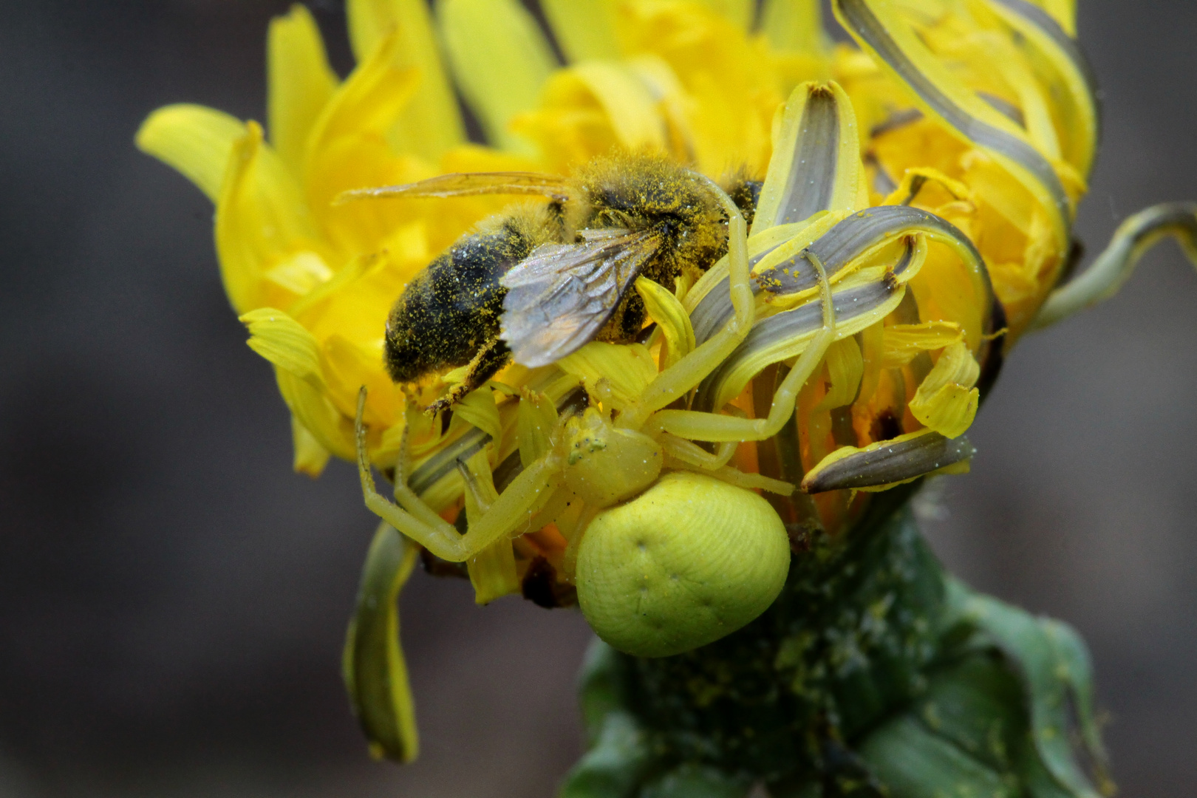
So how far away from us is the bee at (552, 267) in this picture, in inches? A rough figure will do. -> about 2 inches
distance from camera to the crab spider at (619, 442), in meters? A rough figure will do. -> about 0.06 meters
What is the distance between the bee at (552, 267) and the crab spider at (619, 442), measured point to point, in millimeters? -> about 6 millimeters
